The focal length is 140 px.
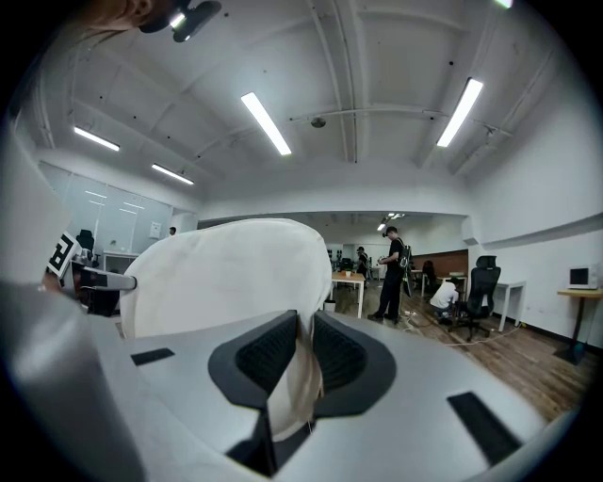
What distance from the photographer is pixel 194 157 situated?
324.0 centimetres

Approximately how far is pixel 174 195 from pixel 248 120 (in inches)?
143.25

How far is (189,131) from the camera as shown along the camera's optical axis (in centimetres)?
234.5

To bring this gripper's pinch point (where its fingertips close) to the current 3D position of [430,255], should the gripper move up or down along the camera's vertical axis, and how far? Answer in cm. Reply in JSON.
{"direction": "down", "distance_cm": 41.0}

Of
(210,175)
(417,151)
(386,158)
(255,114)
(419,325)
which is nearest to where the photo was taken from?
(255,114)

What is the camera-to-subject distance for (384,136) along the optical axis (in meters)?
2.191

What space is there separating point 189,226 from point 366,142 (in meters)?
6.061

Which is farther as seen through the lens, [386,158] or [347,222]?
[347,222]

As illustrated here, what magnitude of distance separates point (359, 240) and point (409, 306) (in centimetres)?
289.1

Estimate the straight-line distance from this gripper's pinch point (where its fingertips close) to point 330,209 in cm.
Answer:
312.8

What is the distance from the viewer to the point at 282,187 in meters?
3.551

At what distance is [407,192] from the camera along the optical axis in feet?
8.433

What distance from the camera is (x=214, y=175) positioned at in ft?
12.824

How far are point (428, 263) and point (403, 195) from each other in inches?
83.89

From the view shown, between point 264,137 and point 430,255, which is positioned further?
point 430,255

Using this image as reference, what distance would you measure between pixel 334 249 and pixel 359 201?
106.71 inches

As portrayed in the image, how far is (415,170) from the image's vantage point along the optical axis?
8.336 ft

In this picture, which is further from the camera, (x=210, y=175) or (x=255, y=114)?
(x=210, y=175)

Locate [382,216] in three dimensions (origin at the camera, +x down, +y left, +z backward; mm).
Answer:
(-965, -2977, -4967)

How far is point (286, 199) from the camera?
346.4cm

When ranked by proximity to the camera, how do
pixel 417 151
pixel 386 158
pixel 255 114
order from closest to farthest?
1. pixel 255 114
2. pixel 417 151
3. pixel 386 158

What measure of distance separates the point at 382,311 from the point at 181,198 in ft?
21.434

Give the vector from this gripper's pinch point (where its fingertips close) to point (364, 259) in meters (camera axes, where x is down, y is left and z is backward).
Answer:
(0.542, -2.104, -4.665)

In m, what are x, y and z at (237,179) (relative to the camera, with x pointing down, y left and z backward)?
(-2.023, 2.125, -4.112)

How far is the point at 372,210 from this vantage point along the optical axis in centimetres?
278.1

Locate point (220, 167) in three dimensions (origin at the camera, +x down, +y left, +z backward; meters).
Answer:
(-2.401, 2.681, -3.848)

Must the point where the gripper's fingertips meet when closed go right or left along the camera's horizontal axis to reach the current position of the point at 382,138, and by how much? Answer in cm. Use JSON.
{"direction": "right", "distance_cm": 158.0}
